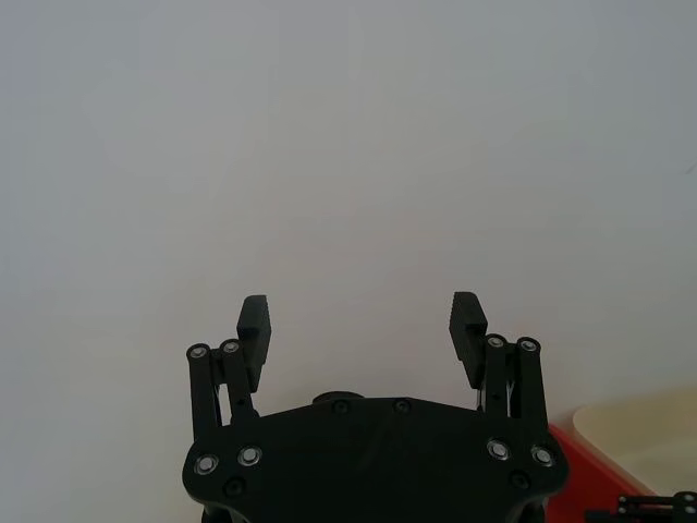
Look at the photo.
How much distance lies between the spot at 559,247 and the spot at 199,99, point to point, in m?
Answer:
0.370m
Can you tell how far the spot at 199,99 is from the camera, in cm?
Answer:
33.4cm
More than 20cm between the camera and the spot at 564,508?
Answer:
yes
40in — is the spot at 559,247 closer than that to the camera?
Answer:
yes
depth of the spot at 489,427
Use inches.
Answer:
4.5in
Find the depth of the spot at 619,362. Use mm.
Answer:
513mm
